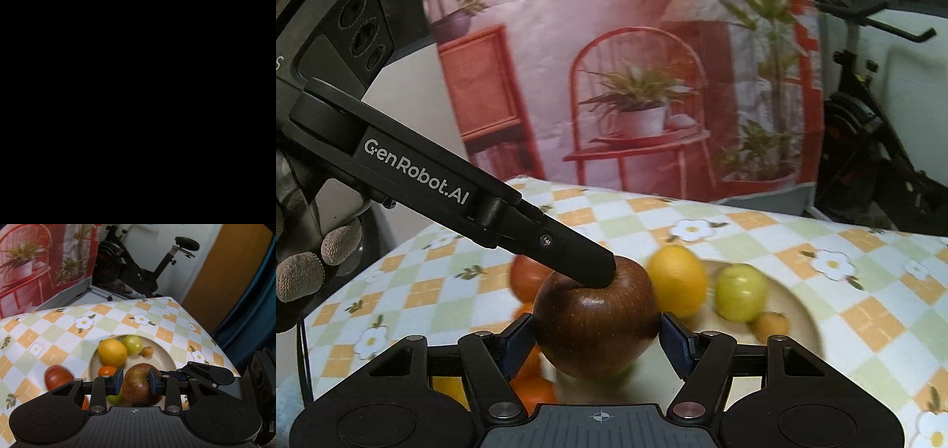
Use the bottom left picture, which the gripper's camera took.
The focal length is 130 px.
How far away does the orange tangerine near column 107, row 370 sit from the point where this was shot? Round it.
0.24 metres
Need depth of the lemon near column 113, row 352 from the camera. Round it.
0.25 metres
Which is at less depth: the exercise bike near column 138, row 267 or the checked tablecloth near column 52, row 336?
the checked tablecloth
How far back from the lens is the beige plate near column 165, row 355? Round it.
0.32 metres
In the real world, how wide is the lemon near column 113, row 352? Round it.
0.06 metres
